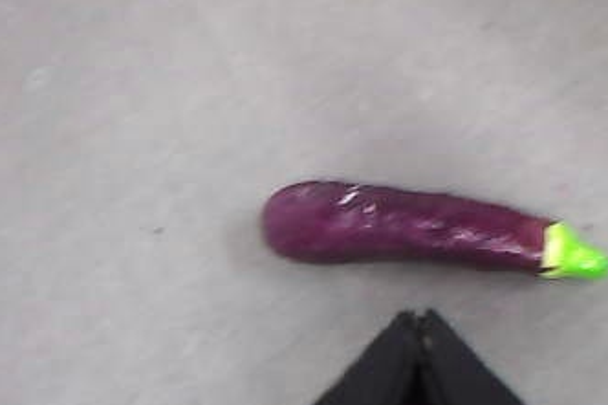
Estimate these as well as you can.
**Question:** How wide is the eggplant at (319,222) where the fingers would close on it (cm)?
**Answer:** Around 3.2cm across.

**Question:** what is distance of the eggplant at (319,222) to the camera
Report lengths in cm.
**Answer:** Looks like 39.3cm.

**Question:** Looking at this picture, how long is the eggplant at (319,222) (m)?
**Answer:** Looks like 0.153m.

